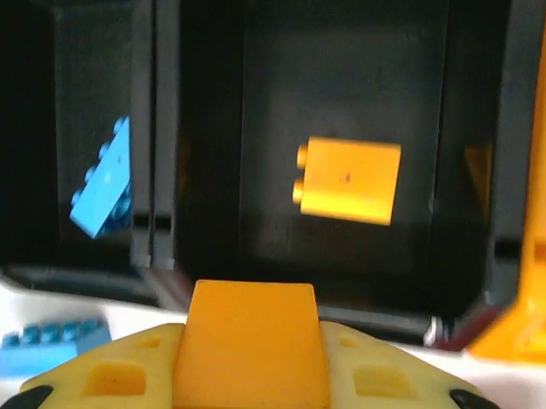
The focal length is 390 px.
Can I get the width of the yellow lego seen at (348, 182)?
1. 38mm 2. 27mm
1.
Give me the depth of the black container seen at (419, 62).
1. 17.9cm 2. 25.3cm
1.
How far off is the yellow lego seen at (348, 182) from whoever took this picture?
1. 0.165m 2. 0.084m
1.
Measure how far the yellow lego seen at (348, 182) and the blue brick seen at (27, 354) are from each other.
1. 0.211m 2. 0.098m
1.
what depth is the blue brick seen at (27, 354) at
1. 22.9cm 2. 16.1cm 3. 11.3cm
1.
